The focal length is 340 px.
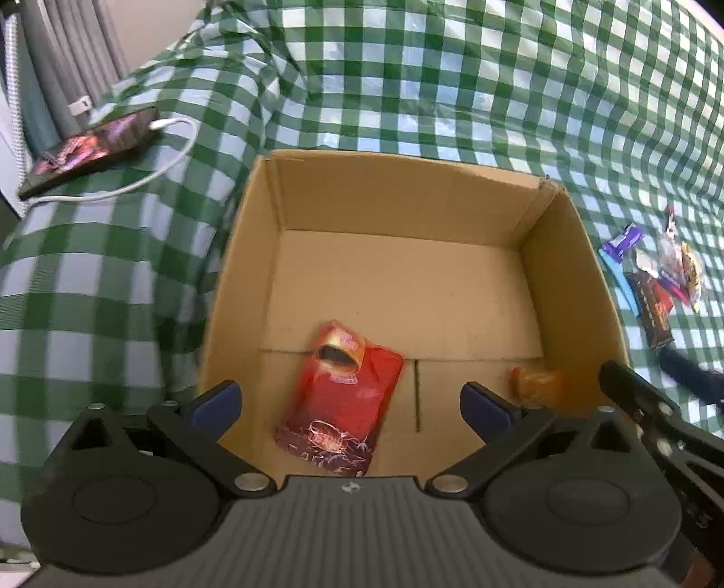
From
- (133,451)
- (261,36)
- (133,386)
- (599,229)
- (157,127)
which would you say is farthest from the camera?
(599,229)

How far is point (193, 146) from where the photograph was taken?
0.269 metres

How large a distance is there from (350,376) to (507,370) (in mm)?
144

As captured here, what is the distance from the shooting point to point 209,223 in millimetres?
280

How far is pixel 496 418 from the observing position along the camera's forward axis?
0.102 meters

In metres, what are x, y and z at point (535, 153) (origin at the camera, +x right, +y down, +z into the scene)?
(0.305, -0.250, 0.464)

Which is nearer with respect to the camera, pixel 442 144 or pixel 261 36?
pixel 261 36

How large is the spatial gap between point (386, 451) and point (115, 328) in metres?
0.223

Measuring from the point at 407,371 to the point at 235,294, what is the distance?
0.511 ft

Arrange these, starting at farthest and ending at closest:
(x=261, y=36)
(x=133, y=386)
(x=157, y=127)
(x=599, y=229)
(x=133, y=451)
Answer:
(x=599, y=229) > (x=261, y=36) > (x=157, y=127) > (x=133, y=386) > (x=133, y=451)

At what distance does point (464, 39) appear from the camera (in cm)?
37.0

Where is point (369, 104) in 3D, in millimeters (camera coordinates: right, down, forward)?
(27, -317, 472)

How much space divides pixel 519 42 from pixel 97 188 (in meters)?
0.576

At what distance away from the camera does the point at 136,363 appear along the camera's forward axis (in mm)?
195

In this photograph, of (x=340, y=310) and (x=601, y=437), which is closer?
(x=601, y=437)

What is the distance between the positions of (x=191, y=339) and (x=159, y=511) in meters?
0.239

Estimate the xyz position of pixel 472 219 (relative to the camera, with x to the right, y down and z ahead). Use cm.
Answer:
(11.9, -8.3, 31.4)

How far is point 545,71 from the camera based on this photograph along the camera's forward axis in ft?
1.245

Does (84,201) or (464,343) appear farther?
(464,343)

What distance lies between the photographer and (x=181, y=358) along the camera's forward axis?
242 millimetres

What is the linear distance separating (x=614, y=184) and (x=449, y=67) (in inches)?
14.46

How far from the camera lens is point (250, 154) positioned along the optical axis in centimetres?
33.6

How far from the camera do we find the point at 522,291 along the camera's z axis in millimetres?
321
